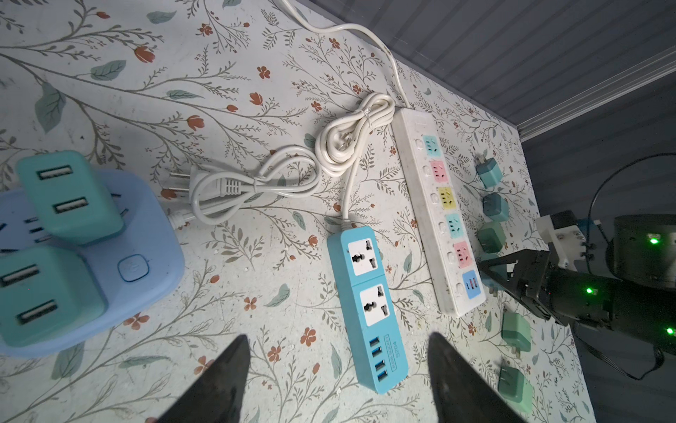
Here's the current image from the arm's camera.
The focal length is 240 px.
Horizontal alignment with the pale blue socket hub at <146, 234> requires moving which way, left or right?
That's left.

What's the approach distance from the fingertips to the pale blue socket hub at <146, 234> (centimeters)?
8.9 cm forward.

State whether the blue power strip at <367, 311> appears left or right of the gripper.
Looks like right.

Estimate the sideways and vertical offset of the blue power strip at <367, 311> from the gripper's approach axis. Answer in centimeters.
Move 3.3 cm right and 11.5 cm down.

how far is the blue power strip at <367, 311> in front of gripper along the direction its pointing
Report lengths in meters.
0.120 m ahead.

